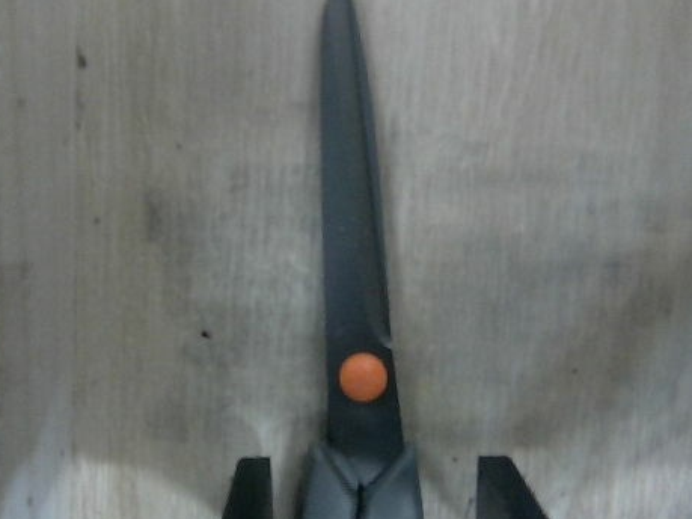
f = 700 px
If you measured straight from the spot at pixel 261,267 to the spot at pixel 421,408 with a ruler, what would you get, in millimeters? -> Somewhere around 44 mm.
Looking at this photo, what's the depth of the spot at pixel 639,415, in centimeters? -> About 14.7 cm.
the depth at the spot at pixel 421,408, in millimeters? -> Depth: 144 mm.
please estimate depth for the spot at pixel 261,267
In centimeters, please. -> It's 14.3 cm away.
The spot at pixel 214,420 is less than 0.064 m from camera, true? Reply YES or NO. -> NO
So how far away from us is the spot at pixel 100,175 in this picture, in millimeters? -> 139 mm.
